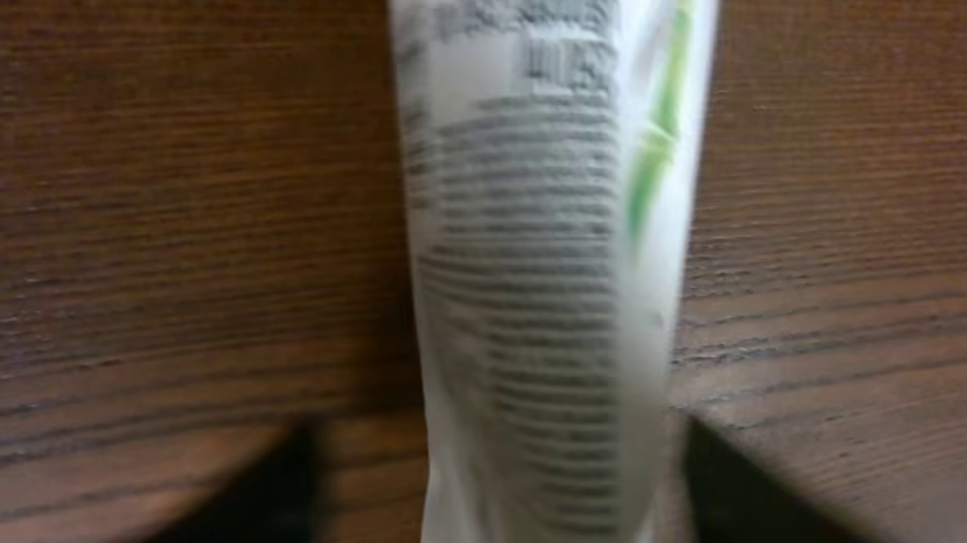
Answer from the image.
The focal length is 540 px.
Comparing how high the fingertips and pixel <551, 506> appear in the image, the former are higher.
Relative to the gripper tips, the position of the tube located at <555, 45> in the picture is higher.
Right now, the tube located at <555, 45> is 6.7 centimetres from the gripper tips.
